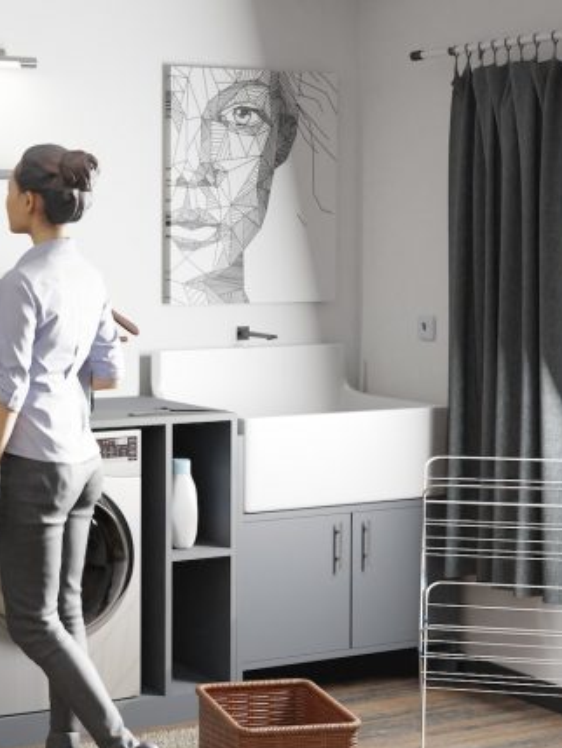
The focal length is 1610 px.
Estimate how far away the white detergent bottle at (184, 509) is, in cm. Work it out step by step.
Opposite edges: (184, 457), (184, 549)
True span ≈ 26.8 cm
Apparent span = 549 - 457 = 92 px
Depth = focal length · true span / apparent span = 1610 · 26.8 / 92 = 469.0 cm
